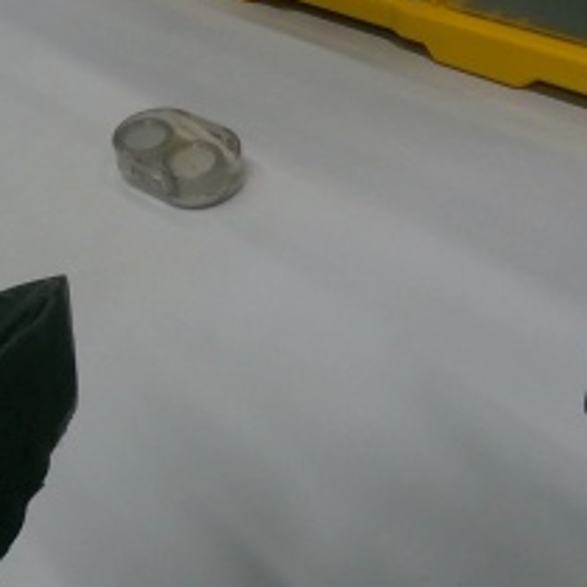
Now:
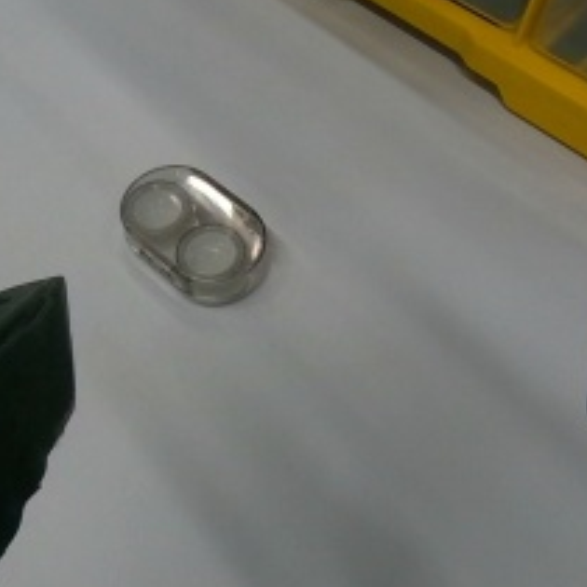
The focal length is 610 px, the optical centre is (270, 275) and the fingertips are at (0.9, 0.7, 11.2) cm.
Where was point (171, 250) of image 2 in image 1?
[159, 162]
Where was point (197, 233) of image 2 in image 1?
[179, 149]
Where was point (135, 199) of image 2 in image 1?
[125, 132]
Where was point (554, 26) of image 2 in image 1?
out of view
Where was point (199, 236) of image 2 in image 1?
[182, 151]
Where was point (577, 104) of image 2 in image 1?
[493, 38]
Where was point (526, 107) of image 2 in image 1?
[452, 55]
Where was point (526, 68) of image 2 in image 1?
[446, 21]
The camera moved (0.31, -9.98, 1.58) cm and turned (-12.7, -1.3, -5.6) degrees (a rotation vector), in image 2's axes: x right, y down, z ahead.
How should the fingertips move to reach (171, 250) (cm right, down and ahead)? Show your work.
Match in image 1: (159, 162)
Lens distortion: small
With the camera's turn undone = (159, 162) rotated by (12.7, 1.3, 5.6) degrees = (185, 4)
Shift in y = 4 - 250 = -246 px
Pixels from centre = 4 - 275 = -271 px
Depth = (focal length * move down - pixels from centre * move ahead) / shift = (610 * (-9.98) - (-271) * 1.58) / (-246) = (-6087.8 - (-428.18)) / (-246) = -5659.62 / (-246) = 23.0 cm
Right of the camera = (x - centre x) * depth / focal length = (171 - 270) * 23.0 / 610 = -3.7 cm
Down from the camera = (y - centre y) * depth / focal length = (250 - 275) * 23.0 / 610 = -0.9 cm
From the fingertips = (right, down, depth) - fingertips = (-3.7, -0.9, 23.0) - (0.9, 0.7, 11.2) = (-4.6, -1.6, 11.8) cm
Would closing now pinch that exact spot? no
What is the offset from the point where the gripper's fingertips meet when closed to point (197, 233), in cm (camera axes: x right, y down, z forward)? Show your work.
Match in image 1: (179, 149)
Lens distortion: small
With the camera's turn undone = (179, 149) rotated by (12.7, 1.3, 5.6) degrees = (207, -9)
Shift in y = -9 - 233 = -242 px
Pixels from centre = -9 - 275 = -284 px
Depth = (focal length * move down - pixels from centre * move ahead) / shift = (610 * (-9.98) - (-284) * 1.58) / (-242) = (-6087.8 - (-448.72)) / (-242) = -5639.08 / (-242) = 23.3 cm
Right of the camera = (x - centre x) * depth / focal length = (197 - 270) * 23.3 / 610 = -2.8 cm
Down from the camera = (y - centre y) * depth / focal length = (233 - 275) * 23.3 / 610 = -1.6 cm
From the fingertips = (right, down, depth) - fingertips = (-2.8, -1.6, 23.3) - (0.9, 0.7, 11.2) = (-3.7, -2.3, 12.1) cm
Would closing now pinch that exact spot? no
